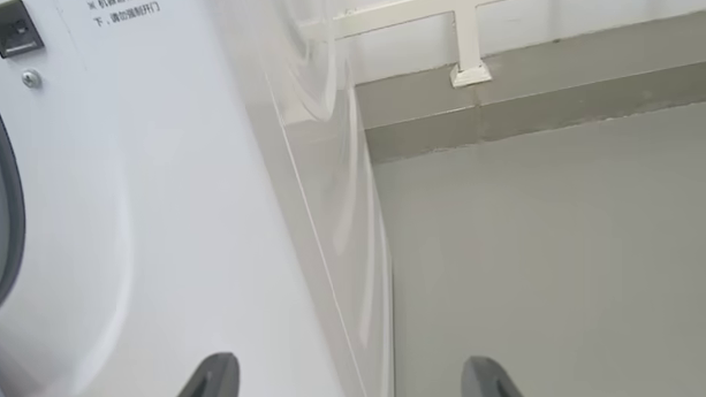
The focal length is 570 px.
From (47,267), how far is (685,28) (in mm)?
1006

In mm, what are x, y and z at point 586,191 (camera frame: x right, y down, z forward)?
(318, -8, 782)

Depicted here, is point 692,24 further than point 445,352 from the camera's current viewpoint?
Yes

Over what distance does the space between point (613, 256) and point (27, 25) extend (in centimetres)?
63.0

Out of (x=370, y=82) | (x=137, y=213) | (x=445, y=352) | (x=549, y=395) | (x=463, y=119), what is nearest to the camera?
(x=137, y=213)

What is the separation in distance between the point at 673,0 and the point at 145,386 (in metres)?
0.990

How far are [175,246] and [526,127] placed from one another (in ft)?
2.450

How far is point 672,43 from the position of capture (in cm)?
92.3

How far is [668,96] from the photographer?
0.888 m

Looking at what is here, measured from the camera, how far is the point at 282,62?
12.43 inches

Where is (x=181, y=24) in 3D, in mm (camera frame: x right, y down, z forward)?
(-66, -67, 226)

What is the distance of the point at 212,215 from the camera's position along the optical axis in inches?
10.60

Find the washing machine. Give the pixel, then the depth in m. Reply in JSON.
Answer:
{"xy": [195, 212], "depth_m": 0.269}

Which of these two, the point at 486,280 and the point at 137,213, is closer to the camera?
the point at 137,213

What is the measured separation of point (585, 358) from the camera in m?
0.555

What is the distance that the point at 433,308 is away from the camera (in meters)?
0.662

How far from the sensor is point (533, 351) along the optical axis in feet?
1.894

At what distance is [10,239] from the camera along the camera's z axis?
30.6 centimetres
